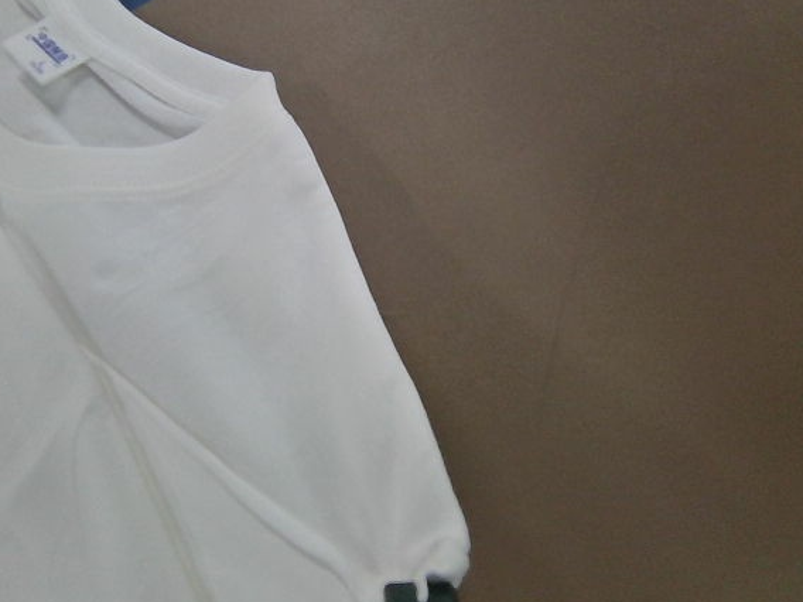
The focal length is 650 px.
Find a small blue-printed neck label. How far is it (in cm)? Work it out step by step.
Pixel: (40, 48)
Endpoints: (26, 69), (62, 34)
Size in pixels = sqrt((62 - 26)**2 + (69 - 34)**2) = 50 px
Real size ~ 2.2 cm
Distance = focal length * real size / size in pixels = 650 * 2.2 / 50 = 28.6 cm
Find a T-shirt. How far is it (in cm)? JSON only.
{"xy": [168, 416], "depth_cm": 23.7}
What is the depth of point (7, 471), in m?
0.247
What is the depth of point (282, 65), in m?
0.279
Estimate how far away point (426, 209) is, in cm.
25.8
